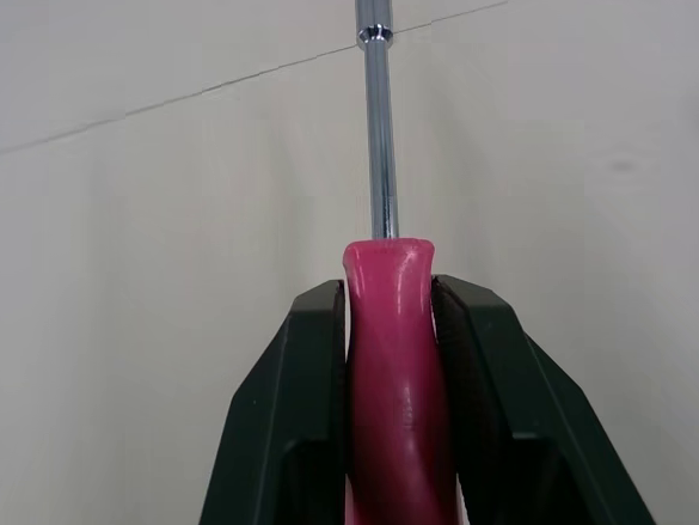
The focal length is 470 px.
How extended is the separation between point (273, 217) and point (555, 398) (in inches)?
7.05

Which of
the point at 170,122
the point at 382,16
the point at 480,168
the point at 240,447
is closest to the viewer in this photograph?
the point at 240,447

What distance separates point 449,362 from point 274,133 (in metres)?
0.195

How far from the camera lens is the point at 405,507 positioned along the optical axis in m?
0.069

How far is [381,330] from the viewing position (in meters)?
0.081

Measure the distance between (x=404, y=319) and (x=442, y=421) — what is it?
18 millimetres

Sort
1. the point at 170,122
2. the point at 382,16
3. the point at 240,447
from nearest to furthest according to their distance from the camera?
the point at 240,447
the point at 382,16
the point at 170,122

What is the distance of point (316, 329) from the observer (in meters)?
0.072

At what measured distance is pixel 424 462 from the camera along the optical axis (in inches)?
2.79

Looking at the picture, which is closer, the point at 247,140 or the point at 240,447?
the point at 240,447

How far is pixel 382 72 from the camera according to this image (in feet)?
0.339

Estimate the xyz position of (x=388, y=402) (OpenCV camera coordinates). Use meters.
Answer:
(0.006, 0.022, 0.074)

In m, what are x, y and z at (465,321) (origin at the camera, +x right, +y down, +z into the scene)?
(0.018, 0.009, 0.071)

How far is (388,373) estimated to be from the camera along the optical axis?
0.076m

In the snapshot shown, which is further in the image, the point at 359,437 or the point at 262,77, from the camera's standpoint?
the point at 262,77

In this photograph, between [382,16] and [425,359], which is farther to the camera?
[382,16]

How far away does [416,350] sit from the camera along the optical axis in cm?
7.9

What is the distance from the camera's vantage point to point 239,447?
59 mm

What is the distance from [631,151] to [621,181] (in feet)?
0.058

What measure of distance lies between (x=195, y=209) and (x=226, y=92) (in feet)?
0.252

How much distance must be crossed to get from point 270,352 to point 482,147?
181mm

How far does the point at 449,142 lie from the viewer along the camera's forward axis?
0.732 ft

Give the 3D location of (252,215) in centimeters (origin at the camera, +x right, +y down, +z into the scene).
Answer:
(-4.7, -2.2, 22.5)
